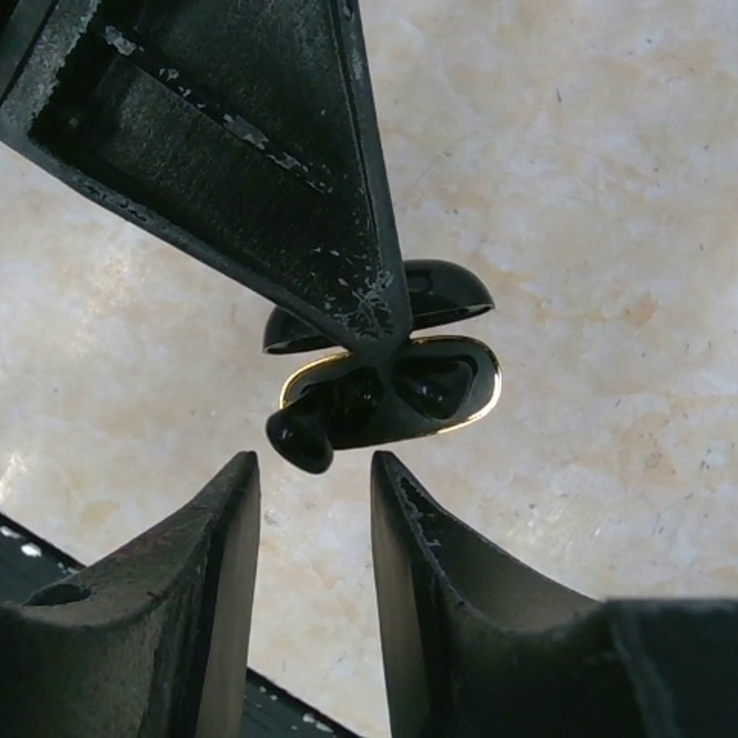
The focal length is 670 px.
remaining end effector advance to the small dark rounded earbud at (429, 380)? 1.9 centimetres or so.
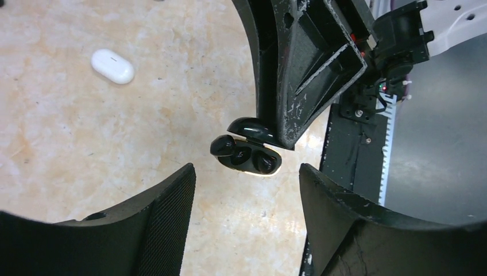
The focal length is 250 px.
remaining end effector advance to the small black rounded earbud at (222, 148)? 2.2 centimetres or so.
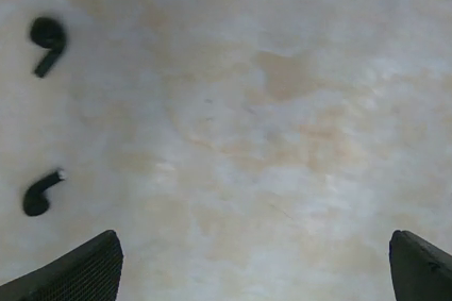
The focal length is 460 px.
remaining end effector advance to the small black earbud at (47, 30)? 12.2 centimetres or so.
